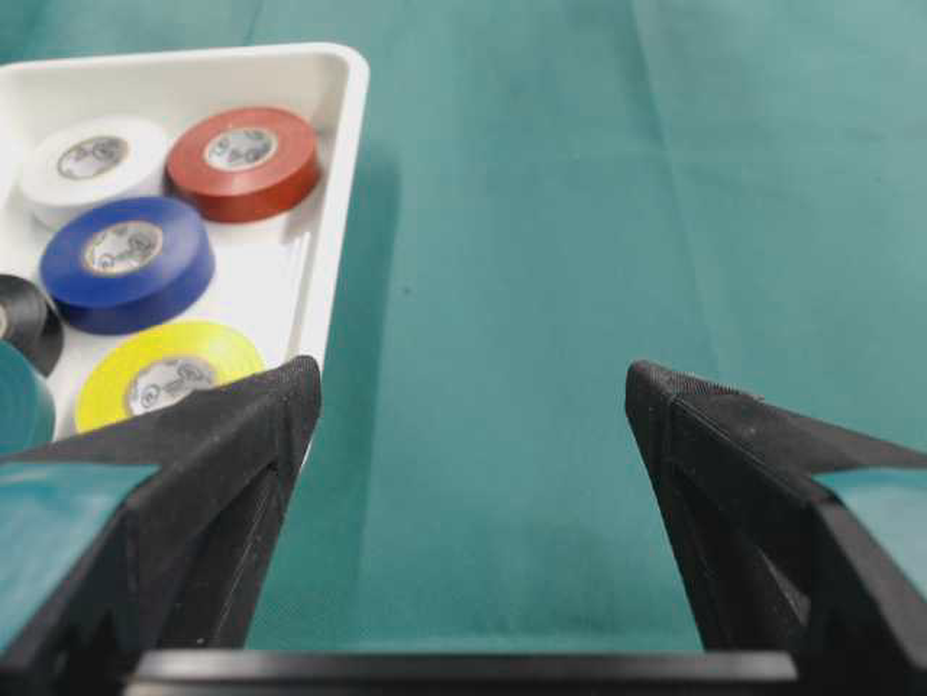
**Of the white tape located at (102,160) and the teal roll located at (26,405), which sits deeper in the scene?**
white tape

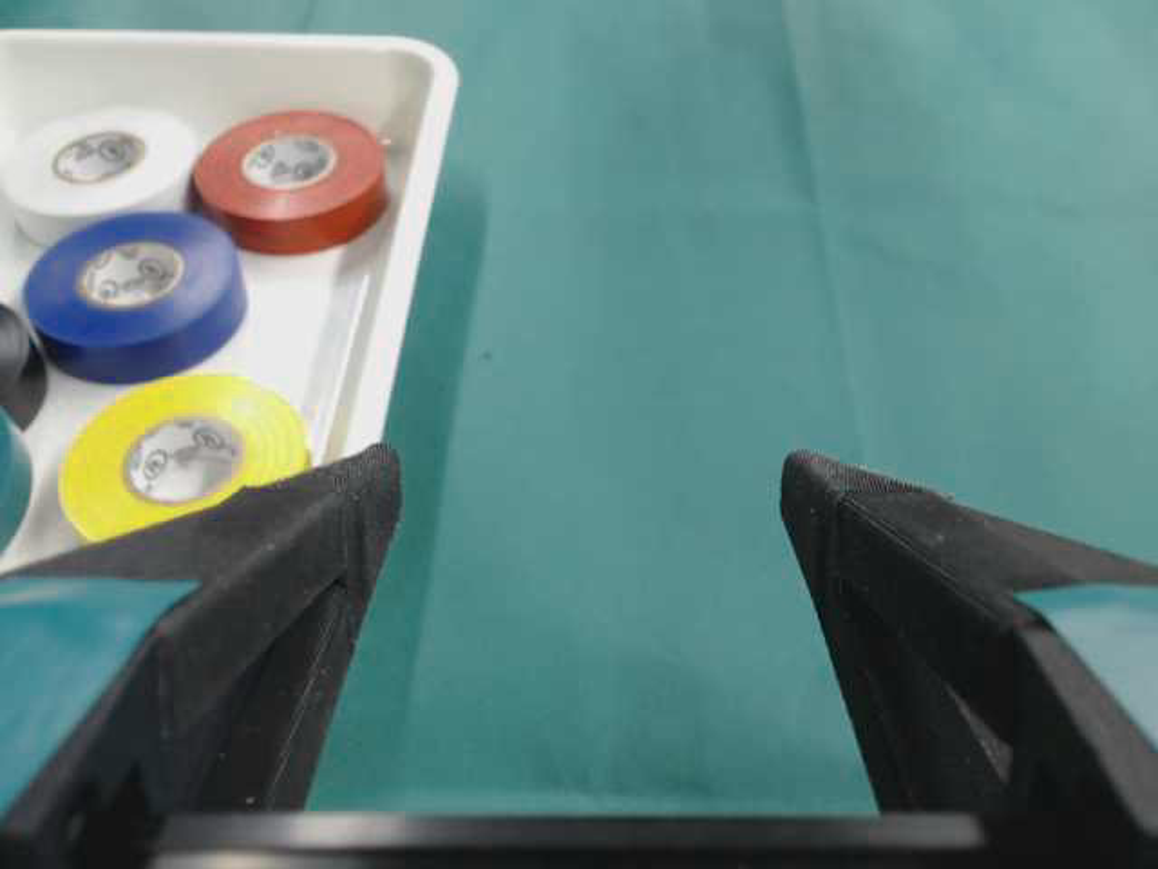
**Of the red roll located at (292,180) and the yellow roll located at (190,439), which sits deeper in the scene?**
red roll

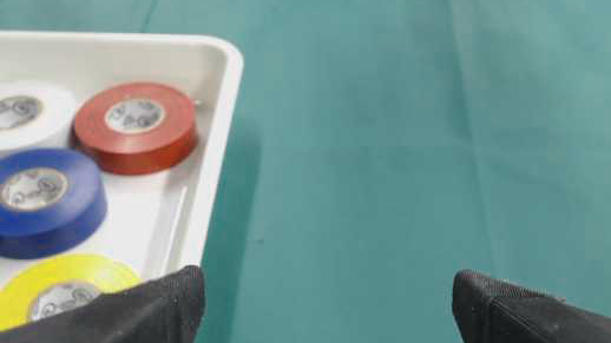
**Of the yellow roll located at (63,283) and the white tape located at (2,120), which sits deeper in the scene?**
white tape

